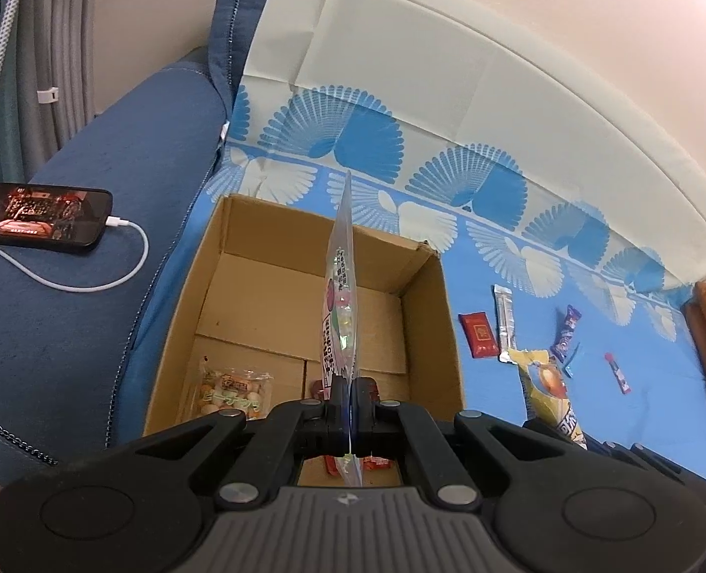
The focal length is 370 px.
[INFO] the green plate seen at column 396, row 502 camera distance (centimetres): not found
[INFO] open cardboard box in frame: yes
